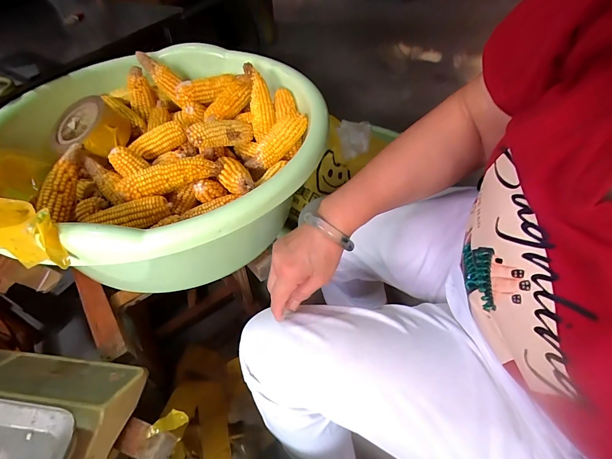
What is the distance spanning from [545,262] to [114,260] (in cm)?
39.0

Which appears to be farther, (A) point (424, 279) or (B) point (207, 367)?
(B) point (207, 367)

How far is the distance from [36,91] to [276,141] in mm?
471

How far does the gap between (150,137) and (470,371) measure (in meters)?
0.585

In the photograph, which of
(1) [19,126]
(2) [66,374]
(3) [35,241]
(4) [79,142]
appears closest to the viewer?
(3) [35,241]

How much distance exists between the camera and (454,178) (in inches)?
15.43

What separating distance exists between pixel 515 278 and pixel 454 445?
0.171 metres

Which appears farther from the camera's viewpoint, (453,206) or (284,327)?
(453,206)

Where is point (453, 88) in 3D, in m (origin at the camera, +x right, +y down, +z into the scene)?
(0.867, -0.834, 2.065)

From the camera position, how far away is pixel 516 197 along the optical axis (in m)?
0.232

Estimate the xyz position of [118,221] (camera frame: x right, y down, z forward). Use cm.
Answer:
(-27.3, -1.1, 47.3)

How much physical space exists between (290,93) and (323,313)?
428mm

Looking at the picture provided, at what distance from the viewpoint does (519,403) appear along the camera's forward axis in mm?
293

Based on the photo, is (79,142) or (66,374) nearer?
(66,374)

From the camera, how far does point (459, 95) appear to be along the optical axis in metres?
0.367

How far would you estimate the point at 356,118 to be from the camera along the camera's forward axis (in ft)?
6.275

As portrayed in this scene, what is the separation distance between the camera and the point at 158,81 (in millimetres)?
696

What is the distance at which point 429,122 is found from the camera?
0.381 meters

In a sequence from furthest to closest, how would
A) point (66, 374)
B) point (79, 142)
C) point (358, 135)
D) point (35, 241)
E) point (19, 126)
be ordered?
1. point (358, 135)
2. point (19, 126)
3. point (79, 142)
4. point (66, 374)
5. point (35, 241)

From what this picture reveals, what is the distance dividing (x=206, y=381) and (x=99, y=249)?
1.524 ft

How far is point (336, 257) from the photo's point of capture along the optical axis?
38.1 cm

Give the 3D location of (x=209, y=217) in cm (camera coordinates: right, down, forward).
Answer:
(-11.5, -1.4, 39.5)

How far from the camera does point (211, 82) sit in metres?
0.683
